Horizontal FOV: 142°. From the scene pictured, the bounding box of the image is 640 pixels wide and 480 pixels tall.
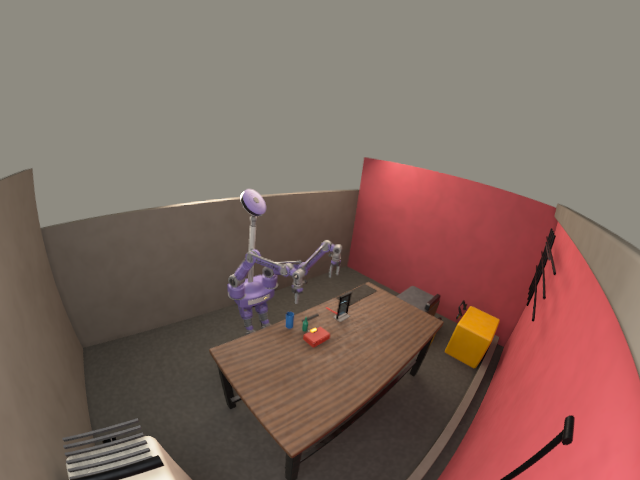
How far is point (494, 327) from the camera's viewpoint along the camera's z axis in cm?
260.4

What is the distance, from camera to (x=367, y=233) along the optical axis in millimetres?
4533

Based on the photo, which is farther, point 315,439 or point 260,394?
point 260,394

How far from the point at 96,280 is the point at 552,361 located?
3.74 metres

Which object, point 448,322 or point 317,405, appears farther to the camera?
point 448,322

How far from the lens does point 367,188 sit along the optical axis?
4358 mm

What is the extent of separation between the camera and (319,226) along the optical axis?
4.13 m

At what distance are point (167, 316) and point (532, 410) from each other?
139.50 inches

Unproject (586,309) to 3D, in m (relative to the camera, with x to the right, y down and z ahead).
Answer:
(1.158, 0.302, 0.663)

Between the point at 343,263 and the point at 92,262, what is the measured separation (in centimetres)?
411.5

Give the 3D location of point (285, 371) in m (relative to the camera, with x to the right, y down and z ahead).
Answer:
(-0.236, 0.899, 1.601)

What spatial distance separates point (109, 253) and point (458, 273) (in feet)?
14.54

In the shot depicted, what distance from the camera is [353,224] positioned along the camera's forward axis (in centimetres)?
474.0

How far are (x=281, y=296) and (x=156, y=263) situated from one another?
6.263 feet

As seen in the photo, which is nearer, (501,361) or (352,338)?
(352,338)

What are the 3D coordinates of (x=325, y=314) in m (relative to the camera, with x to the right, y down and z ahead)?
(0.050, 0.674, 2.273)

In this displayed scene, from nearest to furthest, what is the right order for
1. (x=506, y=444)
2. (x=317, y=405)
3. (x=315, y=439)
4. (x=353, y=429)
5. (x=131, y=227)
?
(x=506, y=444) → (x=315, y=439) → (x=317, y=405) → (x=353, y=429) → (x=131, y=227)

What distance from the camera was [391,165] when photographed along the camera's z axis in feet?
12.87

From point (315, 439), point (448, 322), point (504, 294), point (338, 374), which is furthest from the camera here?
point (448, 322)

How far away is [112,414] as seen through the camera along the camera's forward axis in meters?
1.44

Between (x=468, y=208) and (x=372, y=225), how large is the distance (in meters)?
1.72

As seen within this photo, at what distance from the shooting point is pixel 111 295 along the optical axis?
2171 millimetres

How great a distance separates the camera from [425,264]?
3784mm
